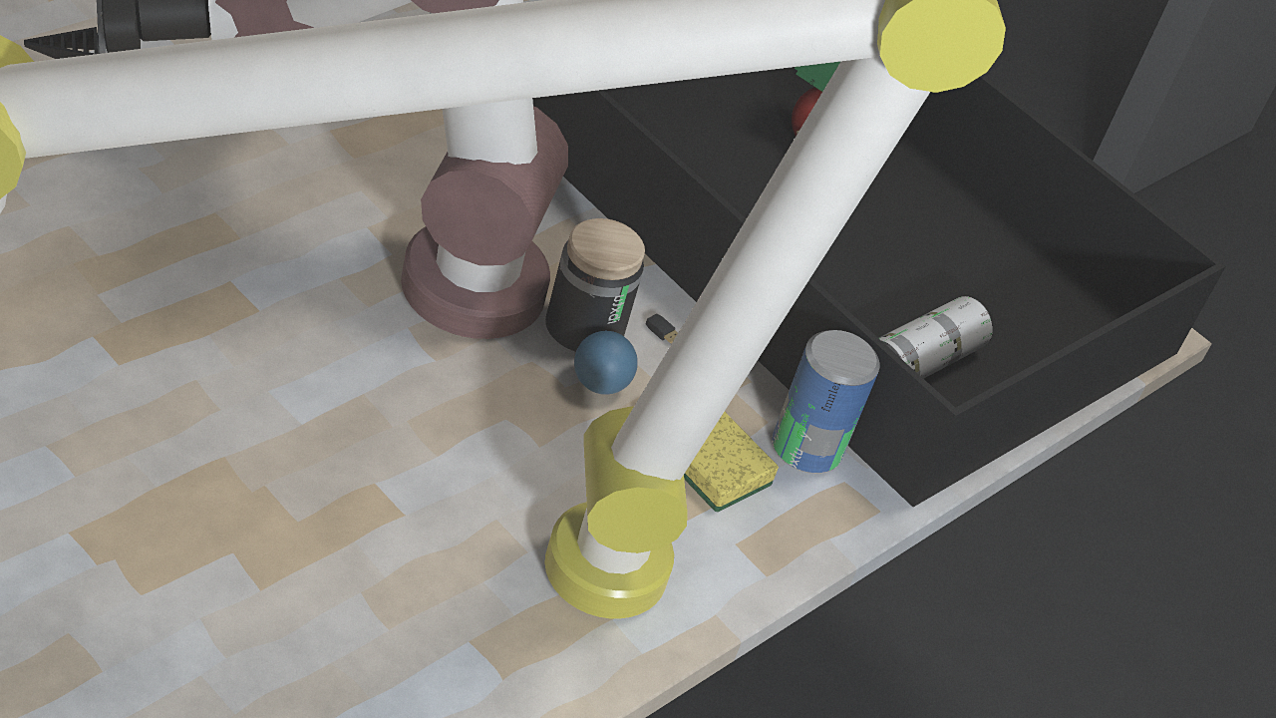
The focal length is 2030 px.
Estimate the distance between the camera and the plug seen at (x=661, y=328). about 1.89 m
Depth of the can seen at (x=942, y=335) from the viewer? about 1.90 m
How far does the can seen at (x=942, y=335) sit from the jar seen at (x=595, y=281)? about 0.34 m
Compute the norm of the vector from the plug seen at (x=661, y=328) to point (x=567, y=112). about 0.25 m
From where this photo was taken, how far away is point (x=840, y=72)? about 1.33 m
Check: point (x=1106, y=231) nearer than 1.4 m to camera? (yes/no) no
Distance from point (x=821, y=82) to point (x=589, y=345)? about 0.46 m
